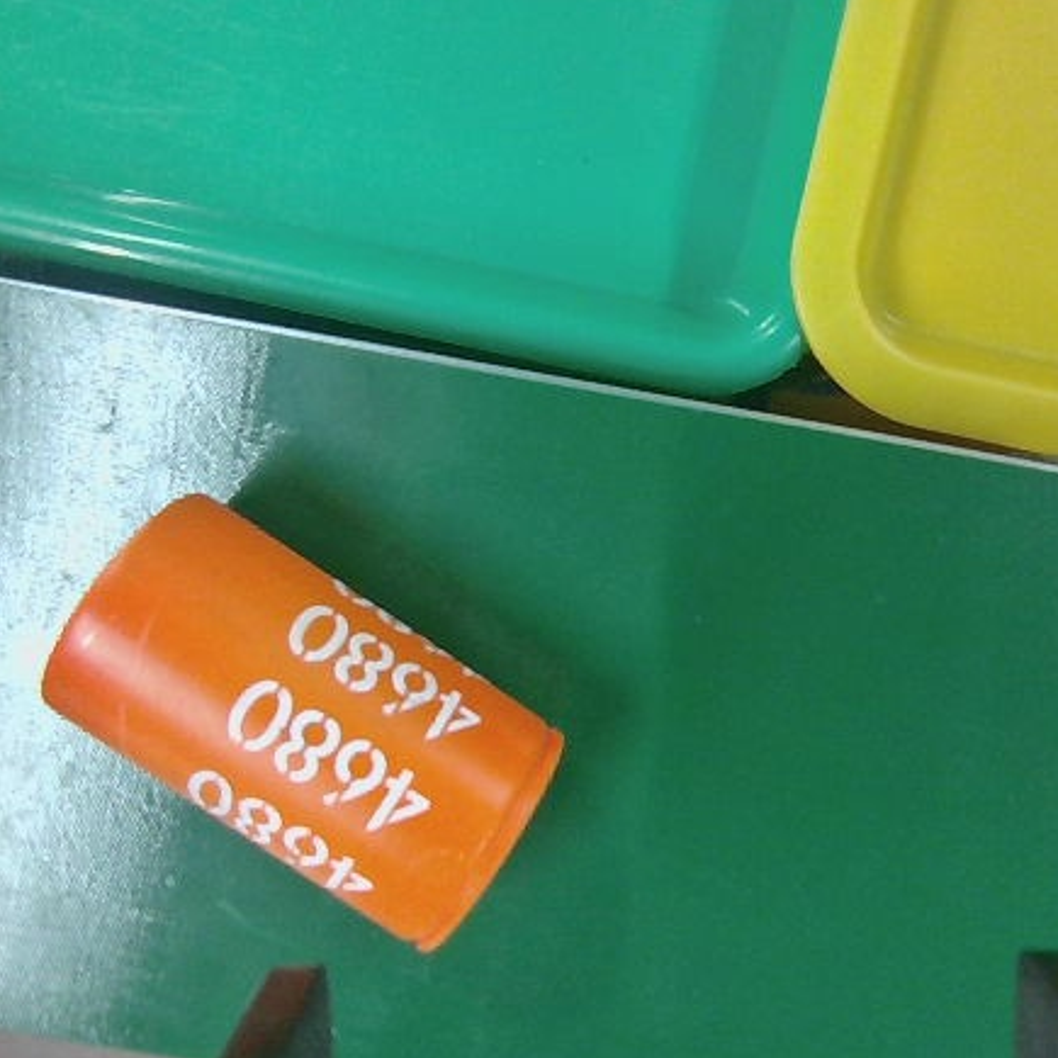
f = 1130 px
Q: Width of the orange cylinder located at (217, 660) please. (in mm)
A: Approximately 44 millimetres
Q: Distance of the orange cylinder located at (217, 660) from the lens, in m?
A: Approximately 0.183 metres
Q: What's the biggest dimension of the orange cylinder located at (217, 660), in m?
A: Approximately 0.080 metres
